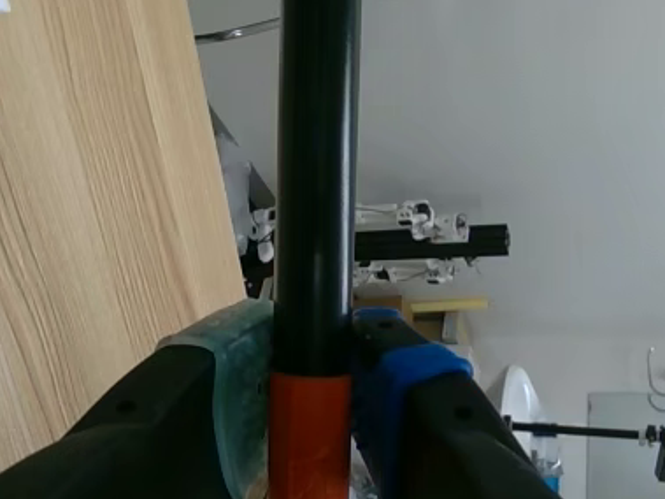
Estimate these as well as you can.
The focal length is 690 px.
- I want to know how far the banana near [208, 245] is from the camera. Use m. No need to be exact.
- I can't find the banana in this picture.
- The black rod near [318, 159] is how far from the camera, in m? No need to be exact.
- 0.1 m from the camera.
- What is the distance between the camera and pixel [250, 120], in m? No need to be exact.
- 1.7 m, roughly.
